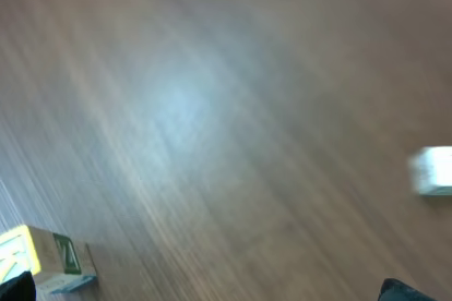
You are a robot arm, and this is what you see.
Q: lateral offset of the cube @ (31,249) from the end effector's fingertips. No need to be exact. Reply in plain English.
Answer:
Something like 99 mm to the left.
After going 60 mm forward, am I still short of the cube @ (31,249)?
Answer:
Yes.
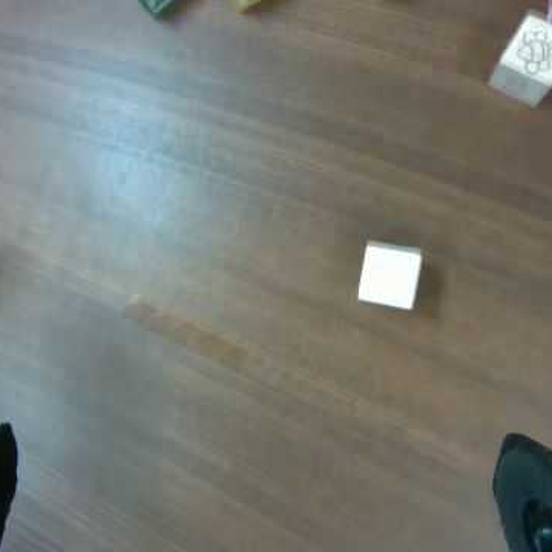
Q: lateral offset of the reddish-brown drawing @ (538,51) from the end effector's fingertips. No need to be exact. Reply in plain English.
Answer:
Something like 150 mm to the right.
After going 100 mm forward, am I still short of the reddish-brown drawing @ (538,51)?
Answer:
Yes.
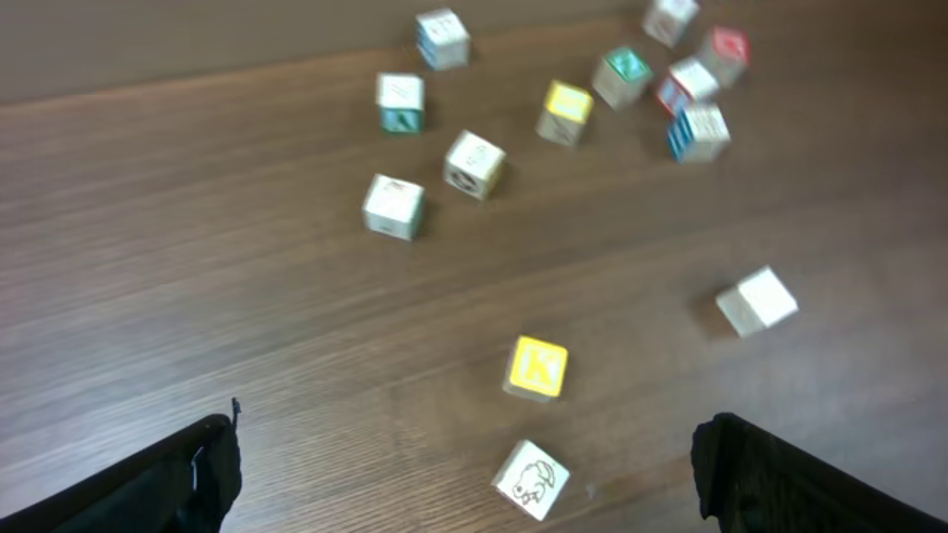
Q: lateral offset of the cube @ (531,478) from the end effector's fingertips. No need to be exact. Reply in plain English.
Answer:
Something like 31 mm to the right.
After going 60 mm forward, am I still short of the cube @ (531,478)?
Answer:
Yes.
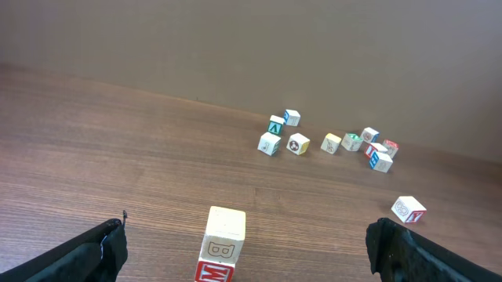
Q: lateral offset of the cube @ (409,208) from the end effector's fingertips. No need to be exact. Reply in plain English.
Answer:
Something like 246 mm to the right.
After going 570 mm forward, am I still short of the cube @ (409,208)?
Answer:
No.
